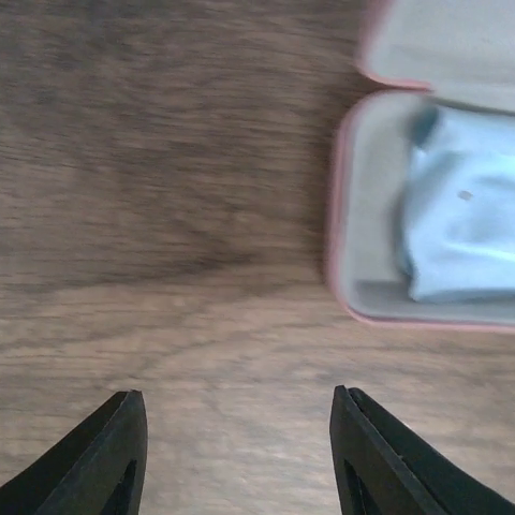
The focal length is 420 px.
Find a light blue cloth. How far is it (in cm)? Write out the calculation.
Position in the image: (488, 203)
Endpoints: (487, 114), (487, 297)
Span in pixels = 297 − 114 = 183 px
Physical span ≈ 5.6 cm
Depth = focal length × physical span ÷ span in pixels = 420 × 5.6 ÷ 183 = 12.9 cm
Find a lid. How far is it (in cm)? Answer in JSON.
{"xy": [501, 54], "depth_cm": 10.9}
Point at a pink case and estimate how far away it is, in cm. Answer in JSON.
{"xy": [417, 317], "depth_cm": 12.7}
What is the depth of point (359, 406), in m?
0.082
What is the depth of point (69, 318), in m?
0.143
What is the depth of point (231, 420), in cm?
14.6
